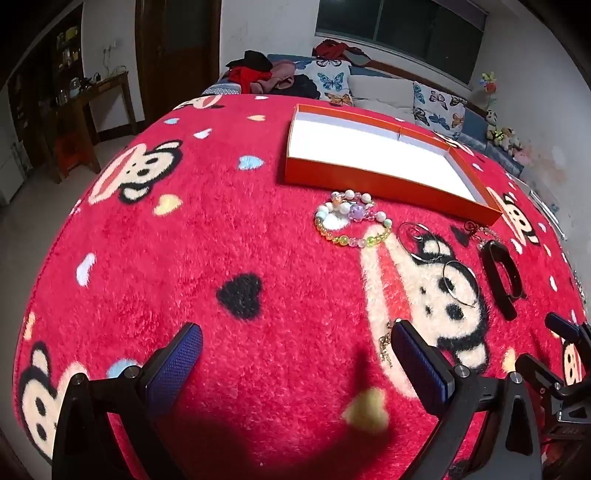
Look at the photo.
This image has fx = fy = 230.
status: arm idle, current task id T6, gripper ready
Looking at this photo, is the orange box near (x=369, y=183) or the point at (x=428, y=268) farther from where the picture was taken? The orange box near (x=369, y=183).
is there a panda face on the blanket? yes, there's a panda face printed on it.
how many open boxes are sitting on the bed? just one
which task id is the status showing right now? task id T6
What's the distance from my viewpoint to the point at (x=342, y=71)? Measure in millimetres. 1263mm.
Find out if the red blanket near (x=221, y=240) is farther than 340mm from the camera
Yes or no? No.
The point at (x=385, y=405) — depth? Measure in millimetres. 109mm.
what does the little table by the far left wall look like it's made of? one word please wood
